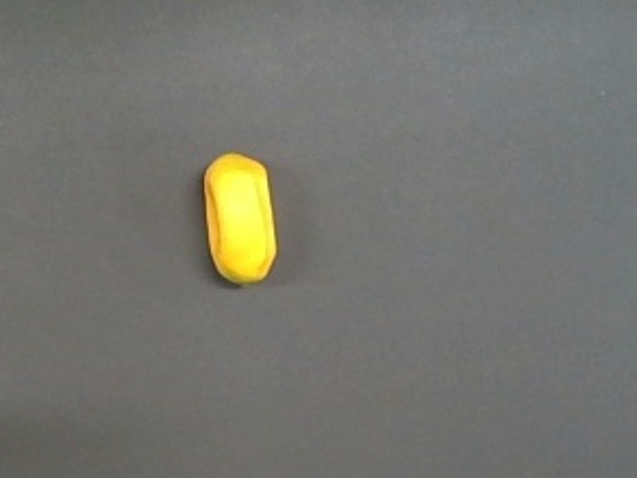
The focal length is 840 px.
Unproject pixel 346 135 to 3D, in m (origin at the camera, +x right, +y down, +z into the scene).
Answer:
(0.016, -0.066, 0.575)

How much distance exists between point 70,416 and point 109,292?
9.2cm

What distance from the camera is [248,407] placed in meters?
0.579

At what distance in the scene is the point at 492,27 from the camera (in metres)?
0.585

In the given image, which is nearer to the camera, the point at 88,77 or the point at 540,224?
the point at 88,77

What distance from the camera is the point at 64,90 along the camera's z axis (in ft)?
1.784

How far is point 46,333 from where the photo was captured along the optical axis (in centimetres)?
55.3

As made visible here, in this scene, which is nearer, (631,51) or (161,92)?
(161,92)

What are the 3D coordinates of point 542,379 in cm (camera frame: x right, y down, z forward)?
(15.5, 10.0, 61.0)

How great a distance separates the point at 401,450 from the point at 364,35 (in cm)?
28.3

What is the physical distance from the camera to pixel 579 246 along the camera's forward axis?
606 mm

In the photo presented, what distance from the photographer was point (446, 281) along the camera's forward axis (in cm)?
59.3

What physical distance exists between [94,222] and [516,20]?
0.304 metres

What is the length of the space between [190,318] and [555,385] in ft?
0.858

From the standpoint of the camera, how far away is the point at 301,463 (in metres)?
0.587

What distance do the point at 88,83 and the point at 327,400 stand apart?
0.268m

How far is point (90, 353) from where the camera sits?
558 millimetres

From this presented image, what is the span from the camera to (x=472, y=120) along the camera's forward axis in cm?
58.8

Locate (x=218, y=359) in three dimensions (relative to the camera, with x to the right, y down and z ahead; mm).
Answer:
(-69, 83, 573)

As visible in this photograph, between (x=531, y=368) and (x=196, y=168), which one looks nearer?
(x=196, y=168)

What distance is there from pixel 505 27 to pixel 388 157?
0.110 m
